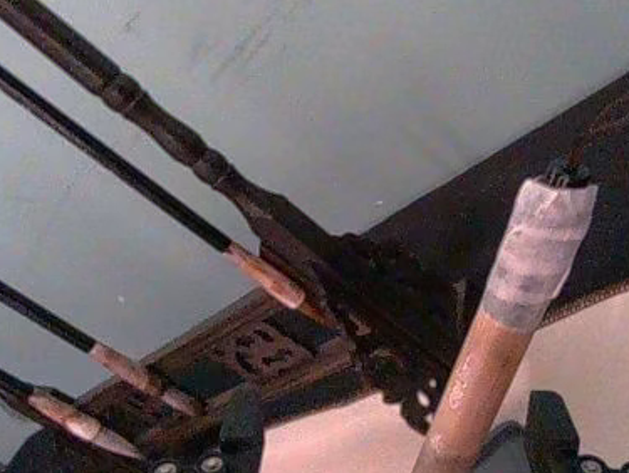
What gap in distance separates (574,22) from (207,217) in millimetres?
311

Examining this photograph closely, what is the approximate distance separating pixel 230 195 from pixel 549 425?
0.475 feet

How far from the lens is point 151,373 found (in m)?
0.349

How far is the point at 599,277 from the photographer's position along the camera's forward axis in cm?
28.7

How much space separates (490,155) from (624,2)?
127mm

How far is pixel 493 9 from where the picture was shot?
35.7 centimetres

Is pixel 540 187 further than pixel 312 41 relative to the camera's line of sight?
No

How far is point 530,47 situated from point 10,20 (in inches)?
10.72

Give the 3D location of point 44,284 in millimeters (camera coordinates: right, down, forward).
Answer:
(-258, 45, 657)

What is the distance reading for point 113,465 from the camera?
1.438 ft

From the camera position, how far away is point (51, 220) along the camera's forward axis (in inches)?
22.97

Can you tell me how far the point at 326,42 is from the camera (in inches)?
15.64

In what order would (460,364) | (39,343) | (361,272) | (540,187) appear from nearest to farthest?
(540,187) → (460,364) → (361,272) → (39,343)

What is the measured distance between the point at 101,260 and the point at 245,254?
38.7 centimetres

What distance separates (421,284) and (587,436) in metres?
0.098

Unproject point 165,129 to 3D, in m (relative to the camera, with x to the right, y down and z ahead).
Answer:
(-0.052, -0.038, 0.236)

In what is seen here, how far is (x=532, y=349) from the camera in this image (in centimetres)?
29.2

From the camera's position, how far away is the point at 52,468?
2.457ft

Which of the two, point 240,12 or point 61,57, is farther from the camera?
point 240,12

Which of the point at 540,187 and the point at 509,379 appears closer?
the point at 540,187

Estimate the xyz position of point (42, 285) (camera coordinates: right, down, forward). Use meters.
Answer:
(-0.261, 0.047, 0.660)

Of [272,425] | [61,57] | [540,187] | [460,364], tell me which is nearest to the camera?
[540,187]

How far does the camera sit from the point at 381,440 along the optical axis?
1.116 ft
